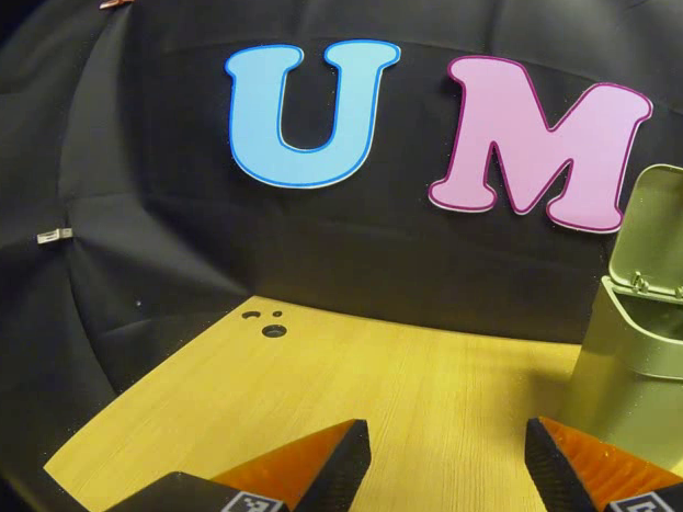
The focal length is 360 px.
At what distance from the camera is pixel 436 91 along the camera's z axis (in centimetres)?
48.5

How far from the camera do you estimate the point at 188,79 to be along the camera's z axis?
1.959 ft

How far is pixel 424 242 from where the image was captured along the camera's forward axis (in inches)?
23.67

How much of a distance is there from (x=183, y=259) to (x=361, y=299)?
0.442 metres

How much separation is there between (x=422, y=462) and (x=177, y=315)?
0.733 m

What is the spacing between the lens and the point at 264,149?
0.605 metres

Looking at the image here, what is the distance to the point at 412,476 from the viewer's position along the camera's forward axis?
0.363 metres

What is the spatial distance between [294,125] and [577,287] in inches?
24.18

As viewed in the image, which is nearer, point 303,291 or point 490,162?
point 490,162

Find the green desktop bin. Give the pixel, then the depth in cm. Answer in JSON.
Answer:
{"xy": [664, 365], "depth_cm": 20.1}

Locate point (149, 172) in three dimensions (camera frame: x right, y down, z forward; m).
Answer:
(-0.463, -0.215, 0.713)

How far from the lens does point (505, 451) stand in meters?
0.384

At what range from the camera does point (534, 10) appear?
37.5cm

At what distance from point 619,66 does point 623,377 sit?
547 millimetres

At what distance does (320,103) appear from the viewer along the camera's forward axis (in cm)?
54.7

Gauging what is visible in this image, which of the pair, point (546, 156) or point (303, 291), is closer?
point (546, 156)

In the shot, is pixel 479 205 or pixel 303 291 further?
pixel 303 291

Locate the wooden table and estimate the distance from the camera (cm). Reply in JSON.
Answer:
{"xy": [419, 380], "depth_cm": 56.1}

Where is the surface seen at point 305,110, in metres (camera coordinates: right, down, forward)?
(-0.077, -0.281, 0.559)
